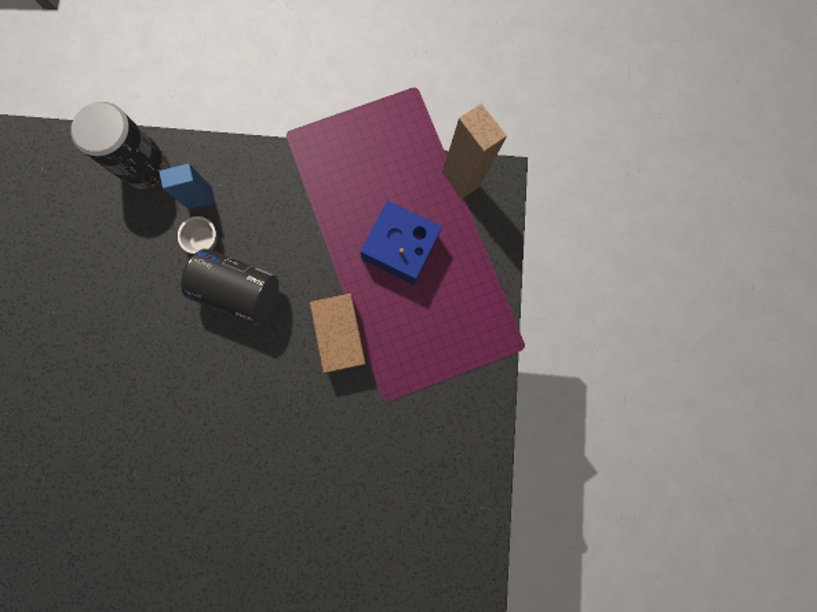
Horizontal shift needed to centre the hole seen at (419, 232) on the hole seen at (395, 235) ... 3 cm
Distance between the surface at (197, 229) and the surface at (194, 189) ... 7 cm
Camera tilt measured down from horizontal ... 81°
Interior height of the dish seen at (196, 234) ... 2 cm
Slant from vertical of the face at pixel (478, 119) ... 90°
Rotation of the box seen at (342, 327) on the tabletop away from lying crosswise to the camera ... 77°
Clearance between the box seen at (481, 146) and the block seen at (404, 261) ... 7 cm
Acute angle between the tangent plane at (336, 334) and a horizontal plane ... 0°
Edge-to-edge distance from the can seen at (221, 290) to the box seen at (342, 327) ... 5 cm
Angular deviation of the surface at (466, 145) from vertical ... 0°
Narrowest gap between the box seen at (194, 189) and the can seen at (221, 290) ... 8 cm
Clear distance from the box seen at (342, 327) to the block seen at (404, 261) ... 6 cm
